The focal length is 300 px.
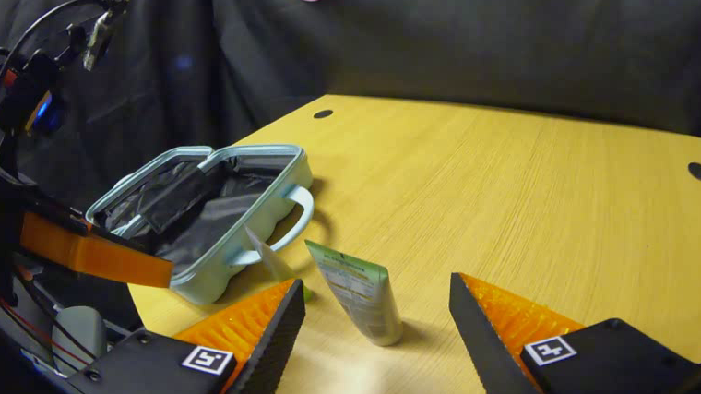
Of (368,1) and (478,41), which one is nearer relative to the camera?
(478,41)

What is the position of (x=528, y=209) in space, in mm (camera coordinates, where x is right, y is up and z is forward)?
(227, -26, 331)

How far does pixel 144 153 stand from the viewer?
35.05 inches

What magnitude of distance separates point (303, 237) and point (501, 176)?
0.304m

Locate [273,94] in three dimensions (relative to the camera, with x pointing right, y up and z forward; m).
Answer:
(-0.284, 0.406, 0.979)

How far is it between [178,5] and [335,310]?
1175mm

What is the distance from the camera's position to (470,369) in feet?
0.686

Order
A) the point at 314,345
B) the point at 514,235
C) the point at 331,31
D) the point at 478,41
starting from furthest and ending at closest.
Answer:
the point at 331,31, the point at 478,41, the point at 514,235, the point at 314,345

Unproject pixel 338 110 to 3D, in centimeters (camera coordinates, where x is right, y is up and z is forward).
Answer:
(-3.3, 26.0, 75.7)

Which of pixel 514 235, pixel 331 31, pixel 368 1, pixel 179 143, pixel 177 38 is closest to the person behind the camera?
pixel 514 235

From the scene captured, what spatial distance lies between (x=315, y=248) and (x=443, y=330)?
174mm

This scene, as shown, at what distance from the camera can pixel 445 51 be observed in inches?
21.19

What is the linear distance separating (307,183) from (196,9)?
940 mm

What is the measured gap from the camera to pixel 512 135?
1.530 feet

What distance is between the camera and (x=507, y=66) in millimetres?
481

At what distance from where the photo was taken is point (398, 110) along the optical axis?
66.3 cm

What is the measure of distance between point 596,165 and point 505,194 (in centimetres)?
17.0

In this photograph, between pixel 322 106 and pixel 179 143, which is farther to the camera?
pixel 179 143

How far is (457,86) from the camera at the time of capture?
0.585 meters

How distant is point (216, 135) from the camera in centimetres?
102.0

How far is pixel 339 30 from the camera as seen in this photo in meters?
0.650

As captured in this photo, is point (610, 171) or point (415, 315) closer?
point (415, 315)

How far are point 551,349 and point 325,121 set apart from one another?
2.361 feet
